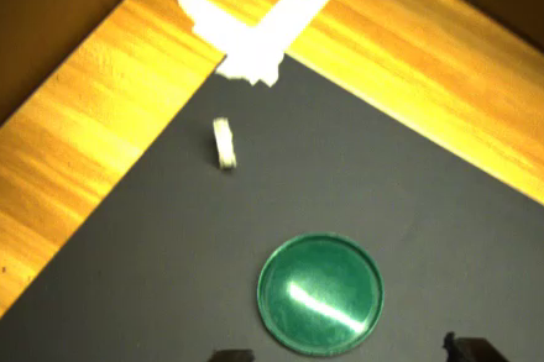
What's the straight distance from the white terminal @ (228, 142) over to the green lid @ (319, 295) in centimeters? Leave out the unit. -> 9.3
How wide is the green lid, for grasping purposes in centimeters? Leave out the unit. -> 6.7
